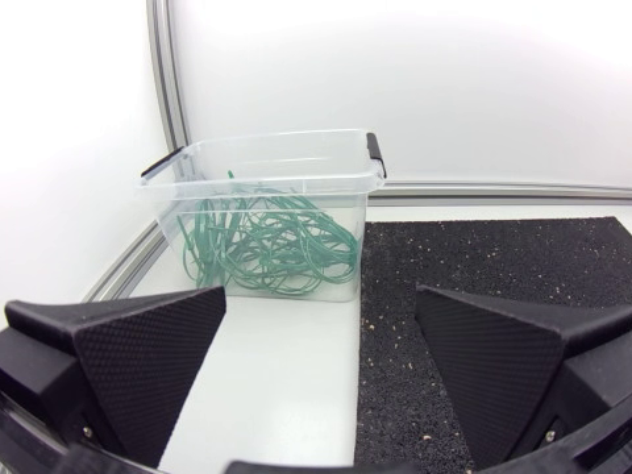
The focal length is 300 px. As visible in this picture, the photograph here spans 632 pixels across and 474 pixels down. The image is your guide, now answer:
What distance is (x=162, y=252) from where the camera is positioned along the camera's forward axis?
0.487m

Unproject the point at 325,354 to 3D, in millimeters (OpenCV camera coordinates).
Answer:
(10, 127, 304)

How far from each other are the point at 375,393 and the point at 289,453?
0.098m

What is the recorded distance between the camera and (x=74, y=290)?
32.1 cm

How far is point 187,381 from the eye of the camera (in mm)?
76

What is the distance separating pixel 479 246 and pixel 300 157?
1.014ft

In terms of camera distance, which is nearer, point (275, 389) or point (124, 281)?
point (275, 389)

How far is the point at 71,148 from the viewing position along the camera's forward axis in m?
0.306

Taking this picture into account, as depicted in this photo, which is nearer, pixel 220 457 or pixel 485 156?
pixel 220 457

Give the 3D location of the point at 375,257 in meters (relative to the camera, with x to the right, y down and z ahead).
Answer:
(0.085, 0.030, 0.420)

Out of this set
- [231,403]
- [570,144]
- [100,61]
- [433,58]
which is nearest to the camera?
[231,403]

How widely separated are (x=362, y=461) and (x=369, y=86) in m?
0.556

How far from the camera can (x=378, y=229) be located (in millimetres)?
482

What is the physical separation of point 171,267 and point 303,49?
44.9 centimetres

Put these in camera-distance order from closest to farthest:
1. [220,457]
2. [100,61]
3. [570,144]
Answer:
[220,457], [100,61], [570,144]

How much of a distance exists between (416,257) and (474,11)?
18.49 inches

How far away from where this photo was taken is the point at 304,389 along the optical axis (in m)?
0.269

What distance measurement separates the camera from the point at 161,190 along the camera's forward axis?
29.8 cm

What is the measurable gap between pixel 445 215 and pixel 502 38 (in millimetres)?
376

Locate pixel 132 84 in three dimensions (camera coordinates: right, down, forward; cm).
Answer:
(-33.5, -26.7, 41.3)

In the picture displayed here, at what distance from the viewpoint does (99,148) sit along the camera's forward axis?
363 mm

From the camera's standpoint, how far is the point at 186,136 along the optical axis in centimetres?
56.3

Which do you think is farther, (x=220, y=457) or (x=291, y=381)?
(x=291, y=381)
